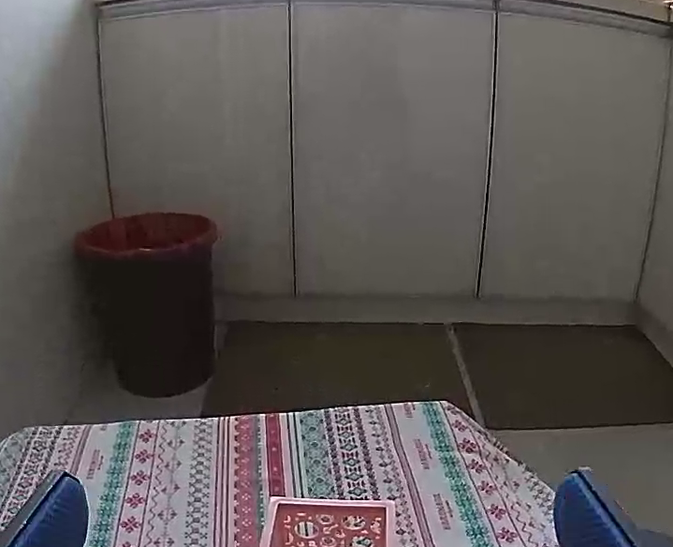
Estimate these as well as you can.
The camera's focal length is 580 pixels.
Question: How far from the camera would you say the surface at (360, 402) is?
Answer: It's about 107.5 centimetres away.

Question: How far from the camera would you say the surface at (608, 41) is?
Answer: It's about 106.4 centimetres away.

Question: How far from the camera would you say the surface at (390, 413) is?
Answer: It's about 57.9 centimetres away.

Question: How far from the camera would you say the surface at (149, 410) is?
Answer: It's about 103.5 centimetres away.

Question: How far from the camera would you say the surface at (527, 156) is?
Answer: It's about 116.8 centimetres away.

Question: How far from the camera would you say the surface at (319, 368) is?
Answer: It's about 118.3 centimetres away.

